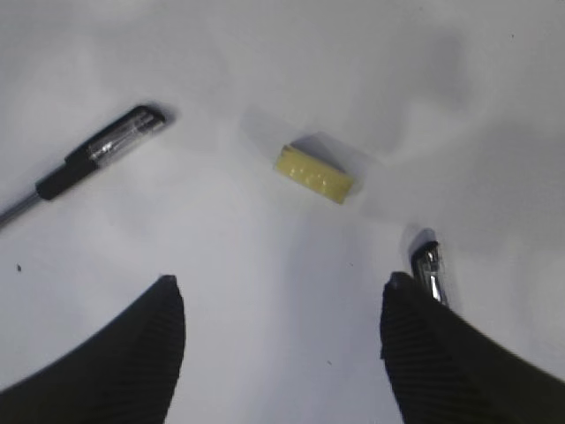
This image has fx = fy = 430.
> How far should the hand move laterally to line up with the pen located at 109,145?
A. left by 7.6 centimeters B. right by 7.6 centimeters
A
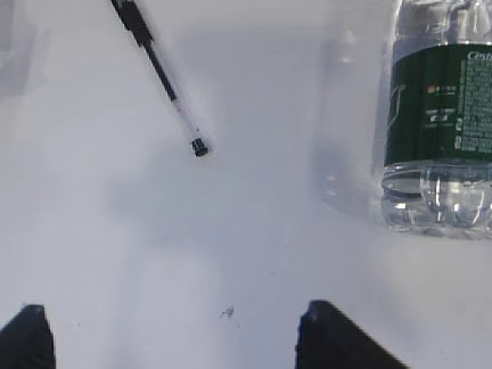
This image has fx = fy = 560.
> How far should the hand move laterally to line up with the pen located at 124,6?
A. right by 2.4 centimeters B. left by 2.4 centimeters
B
